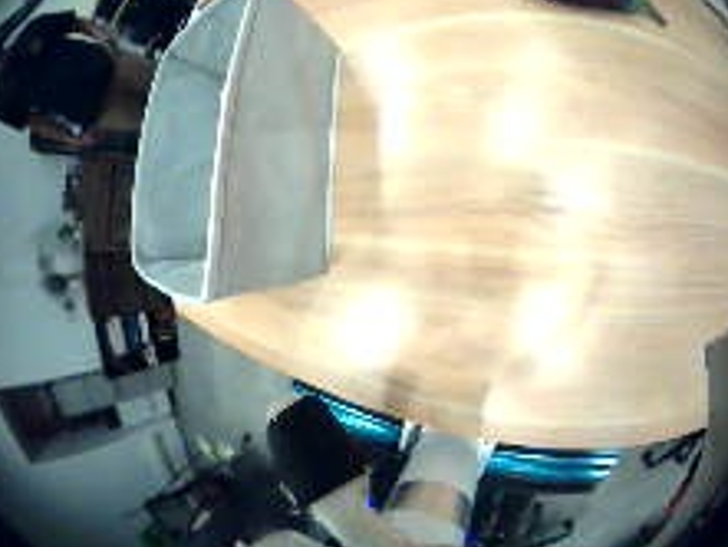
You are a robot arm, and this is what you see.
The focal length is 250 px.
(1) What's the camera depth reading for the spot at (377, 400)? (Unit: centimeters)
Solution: Approximately 30.4 cm.
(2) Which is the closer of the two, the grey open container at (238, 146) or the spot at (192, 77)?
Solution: The grey open container at (238, 146).
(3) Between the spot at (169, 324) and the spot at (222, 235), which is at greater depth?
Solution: The spot at (169, 324).
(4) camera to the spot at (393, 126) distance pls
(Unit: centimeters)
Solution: Approximately 24.8 cm.
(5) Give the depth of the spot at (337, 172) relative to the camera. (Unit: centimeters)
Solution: Approximately 28.6 cm.
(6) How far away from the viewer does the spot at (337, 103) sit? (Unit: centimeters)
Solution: Approximately 27.2 cm.
